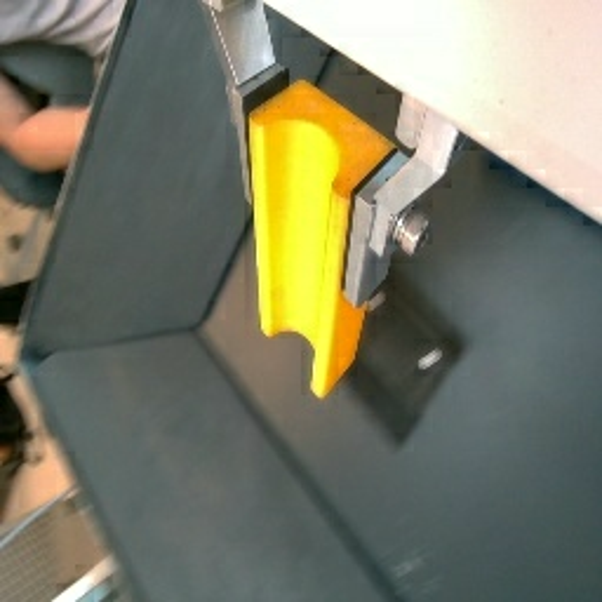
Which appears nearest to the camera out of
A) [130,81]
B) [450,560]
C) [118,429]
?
[450,560]

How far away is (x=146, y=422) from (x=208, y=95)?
0.325 m

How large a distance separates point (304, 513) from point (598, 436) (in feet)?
1.021

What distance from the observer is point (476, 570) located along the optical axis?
38.7 cm

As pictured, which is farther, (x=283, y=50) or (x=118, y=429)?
(x=118, y=429)

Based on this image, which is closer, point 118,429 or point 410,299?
point 410,299

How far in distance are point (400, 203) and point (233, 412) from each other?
43.7cm

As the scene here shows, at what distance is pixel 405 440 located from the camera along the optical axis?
0.418 meters

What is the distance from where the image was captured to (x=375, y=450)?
0.435 m

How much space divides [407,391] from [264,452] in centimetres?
19.5

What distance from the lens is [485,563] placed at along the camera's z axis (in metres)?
0.383

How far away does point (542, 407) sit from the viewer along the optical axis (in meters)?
0.359

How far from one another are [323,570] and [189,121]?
17.09 inches

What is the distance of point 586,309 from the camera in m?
0.342

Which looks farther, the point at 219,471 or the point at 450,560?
the point at 219,471

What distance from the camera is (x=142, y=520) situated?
1.433ft

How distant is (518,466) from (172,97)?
19.24 inches

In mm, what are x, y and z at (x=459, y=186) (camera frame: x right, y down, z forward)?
(177, -91, 390)

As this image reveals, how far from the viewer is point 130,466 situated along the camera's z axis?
46.1 cm

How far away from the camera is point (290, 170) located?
0.137m

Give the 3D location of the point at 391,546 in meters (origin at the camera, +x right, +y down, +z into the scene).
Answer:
(0.114, 0.217, 0.428)

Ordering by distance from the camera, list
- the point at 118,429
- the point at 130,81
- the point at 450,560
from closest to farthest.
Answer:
1. the point at 450,560
2. the point at 130,81
3. the point at 118,429

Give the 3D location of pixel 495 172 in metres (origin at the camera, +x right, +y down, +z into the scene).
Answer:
(0.206, -0.099, 0.374)
